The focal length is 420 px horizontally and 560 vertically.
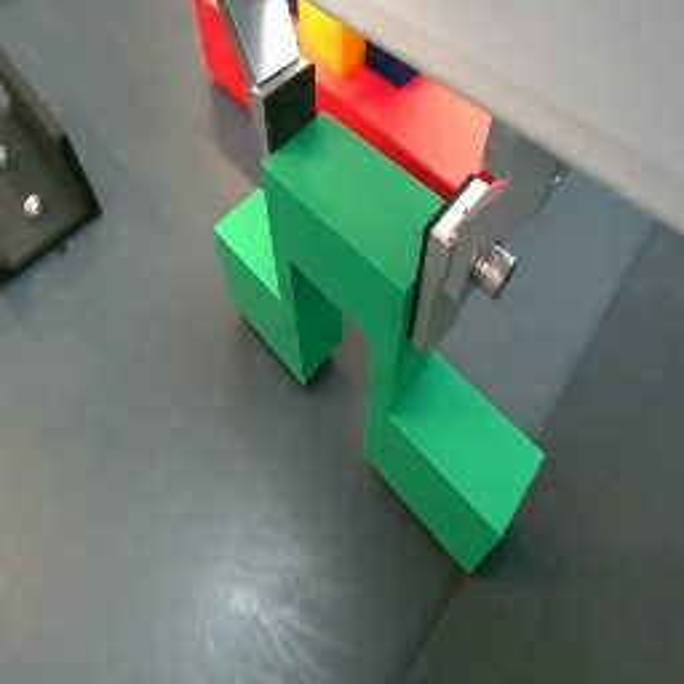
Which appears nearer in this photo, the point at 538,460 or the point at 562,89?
the point at 562,89

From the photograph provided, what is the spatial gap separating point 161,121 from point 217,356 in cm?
16.9

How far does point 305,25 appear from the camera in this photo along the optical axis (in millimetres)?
251

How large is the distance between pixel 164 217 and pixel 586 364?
264mm

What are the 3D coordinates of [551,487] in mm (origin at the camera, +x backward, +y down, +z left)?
(-184, 49, -97)

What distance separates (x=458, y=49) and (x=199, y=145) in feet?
0.90

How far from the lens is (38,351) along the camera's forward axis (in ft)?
0.77

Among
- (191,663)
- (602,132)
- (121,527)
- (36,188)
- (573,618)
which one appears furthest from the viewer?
(36,188)

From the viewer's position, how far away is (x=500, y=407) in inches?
8.87

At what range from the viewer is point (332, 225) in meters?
0.14

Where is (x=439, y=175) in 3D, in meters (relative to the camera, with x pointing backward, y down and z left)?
(-0.218, -0.066, -0.055)

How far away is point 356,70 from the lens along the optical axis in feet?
0.83

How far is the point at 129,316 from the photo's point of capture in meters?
0.24

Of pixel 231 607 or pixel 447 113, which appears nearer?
pixel 231 607

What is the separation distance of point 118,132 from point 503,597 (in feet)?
1.10

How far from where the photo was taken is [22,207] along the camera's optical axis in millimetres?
272

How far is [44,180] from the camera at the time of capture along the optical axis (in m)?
0.28

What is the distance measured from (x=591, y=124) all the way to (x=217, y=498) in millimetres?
190

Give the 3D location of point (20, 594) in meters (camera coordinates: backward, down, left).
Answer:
(-0.185, 0.085, 0.141)

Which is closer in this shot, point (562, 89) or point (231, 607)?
point (562, 89)

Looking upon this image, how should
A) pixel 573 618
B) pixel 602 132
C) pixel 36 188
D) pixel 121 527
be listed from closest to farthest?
pixel 602 132
pixel 573 618
pixel 121 527
pixel 36 188

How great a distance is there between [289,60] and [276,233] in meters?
0.05

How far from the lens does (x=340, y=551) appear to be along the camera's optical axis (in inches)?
7.66
